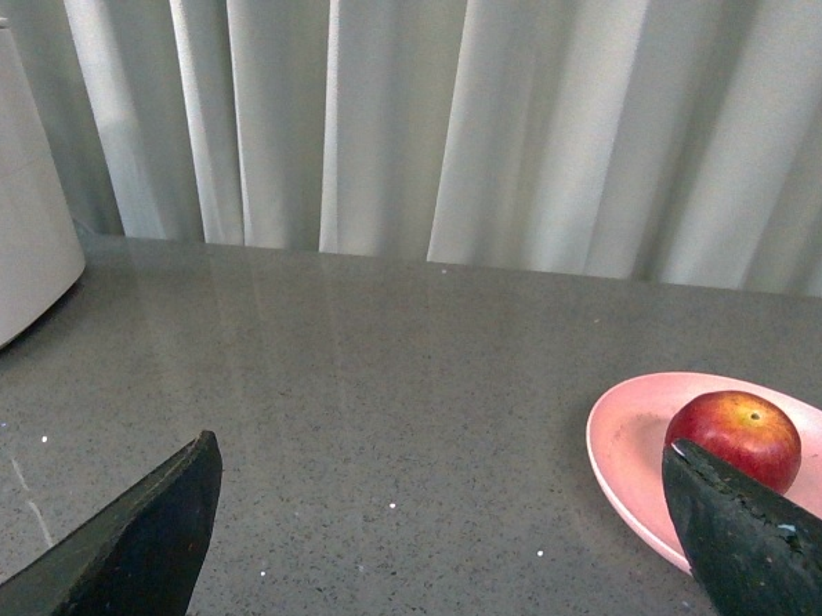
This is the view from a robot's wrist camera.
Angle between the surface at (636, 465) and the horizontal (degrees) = 5
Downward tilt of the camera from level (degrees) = 28
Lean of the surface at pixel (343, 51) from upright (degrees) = 5
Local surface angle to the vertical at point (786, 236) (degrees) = 5
